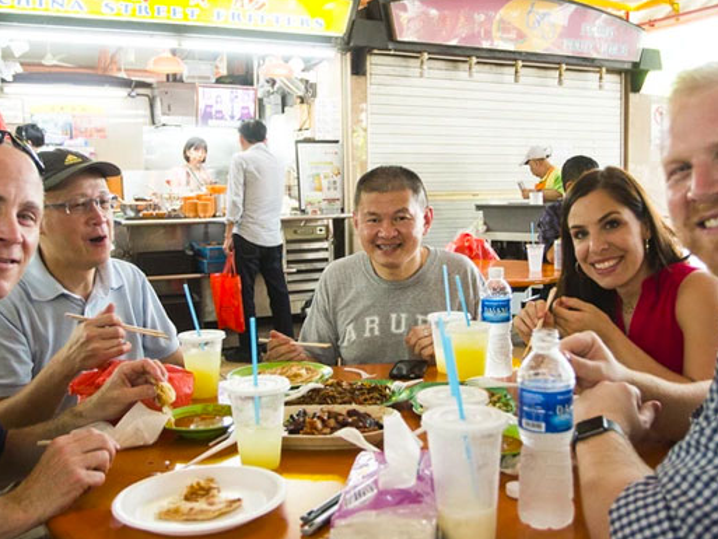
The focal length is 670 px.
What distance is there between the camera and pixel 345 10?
7393 mm

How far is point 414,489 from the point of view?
1195mm

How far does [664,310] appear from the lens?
2.39 metres

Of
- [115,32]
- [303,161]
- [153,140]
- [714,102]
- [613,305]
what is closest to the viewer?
[714,102]

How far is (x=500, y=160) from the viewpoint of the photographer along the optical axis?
9369 millimetres

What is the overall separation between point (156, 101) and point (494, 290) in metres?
10.9

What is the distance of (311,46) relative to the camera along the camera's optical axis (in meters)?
7.53

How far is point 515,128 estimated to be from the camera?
30.9 feet

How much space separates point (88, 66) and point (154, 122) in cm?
305

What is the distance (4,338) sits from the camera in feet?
7.29

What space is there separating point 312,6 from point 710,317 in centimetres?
599

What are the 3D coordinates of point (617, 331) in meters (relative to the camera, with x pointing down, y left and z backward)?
(0.21, -0.88, -2.32)

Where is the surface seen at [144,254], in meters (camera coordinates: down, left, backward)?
(-0.16, 2.27, -7.09)

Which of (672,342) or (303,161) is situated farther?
(303,161)

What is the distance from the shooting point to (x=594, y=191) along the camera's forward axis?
260 centimetres

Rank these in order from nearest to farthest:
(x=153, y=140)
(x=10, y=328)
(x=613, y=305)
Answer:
(x=10, y=328) < (x=613, y=305) < (x=153, y=140)

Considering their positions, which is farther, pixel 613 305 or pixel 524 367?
pixel 613 305

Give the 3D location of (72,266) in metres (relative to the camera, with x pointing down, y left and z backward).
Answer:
(-0.01, 1.08, -2.50)

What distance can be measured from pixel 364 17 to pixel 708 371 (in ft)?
22.0

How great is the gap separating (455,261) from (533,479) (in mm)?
1916

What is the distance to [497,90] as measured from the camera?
912cm

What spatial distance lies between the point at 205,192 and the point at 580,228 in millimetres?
7394

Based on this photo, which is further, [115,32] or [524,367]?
[115,32]
